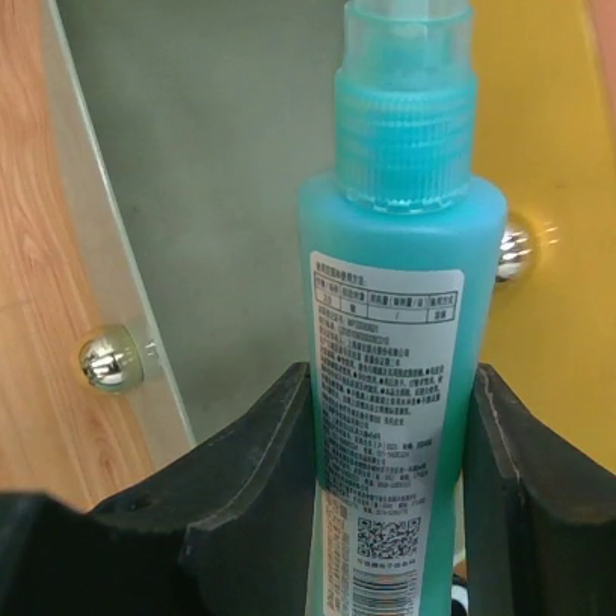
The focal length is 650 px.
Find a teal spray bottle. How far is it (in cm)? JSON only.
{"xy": [399, 246], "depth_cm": 9.3}
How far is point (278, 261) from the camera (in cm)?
28.6
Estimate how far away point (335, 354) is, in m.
0.11
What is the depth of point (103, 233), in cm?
19.1
